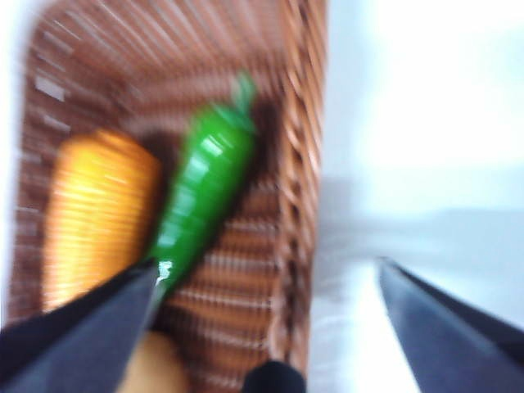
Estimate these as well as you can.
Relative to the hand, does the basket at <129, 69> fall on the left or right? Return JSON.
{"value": "left"}

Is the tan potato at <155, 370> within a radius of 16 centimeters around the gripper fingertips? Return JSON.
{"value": true}

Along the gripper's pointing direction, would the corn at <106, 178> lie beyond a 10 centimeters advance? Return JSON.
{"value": false}

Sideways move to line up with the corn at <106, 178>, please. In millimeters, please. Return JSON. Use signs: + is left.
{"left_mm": 87}

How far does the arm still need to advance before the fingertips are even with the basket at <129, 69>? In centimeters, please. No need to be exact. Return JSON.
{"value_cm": 16}

